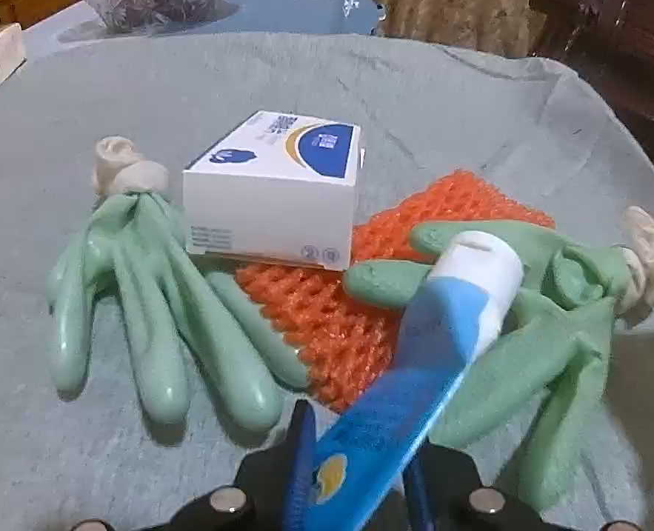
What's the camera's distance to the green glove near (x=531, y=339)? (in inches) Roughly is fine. Estimated at 6 inches.
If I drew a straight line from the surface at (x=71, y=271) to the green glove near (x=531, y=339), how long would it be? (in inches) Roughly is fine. Around 6 inches, point to point.
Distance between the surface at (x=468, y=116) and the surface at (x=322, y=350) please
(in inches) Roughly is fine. Close to 10 inches.
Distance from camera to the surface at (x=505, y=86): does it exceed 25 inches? no
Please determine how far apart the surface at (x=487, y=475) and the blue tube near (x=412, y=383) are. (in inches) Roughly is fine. About 2 inches, straight-line.
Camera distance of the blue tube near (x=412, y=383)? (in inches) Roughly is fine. The camera is 4 inches from the blue tube near (x=412, y=383).
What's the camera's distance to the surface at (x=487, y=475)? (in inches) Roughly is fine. I'd estimate 5 inches.
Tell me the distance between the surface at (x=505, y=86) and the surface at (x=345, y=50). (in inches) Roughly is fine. Around 6 inches.
